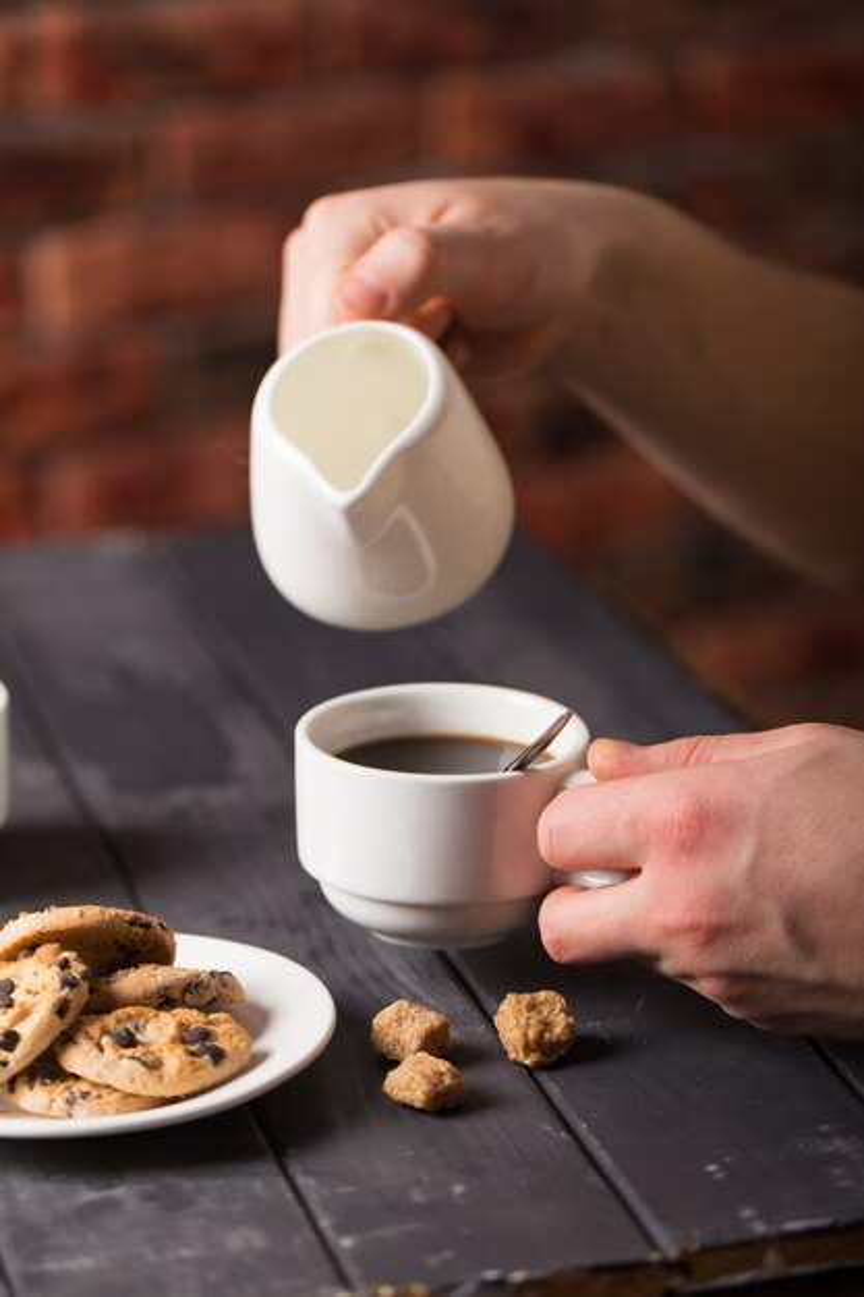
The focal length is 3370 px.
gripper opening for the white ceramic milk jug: 82 mm
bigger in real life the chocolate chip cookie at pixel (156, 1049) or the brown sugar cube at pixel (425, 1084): The chocolate chip cookie
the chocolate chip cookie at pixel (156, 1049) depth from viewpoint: 921 mm
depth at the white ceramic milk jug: 1044 mm
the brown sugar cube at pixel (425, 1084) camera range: 935 mm
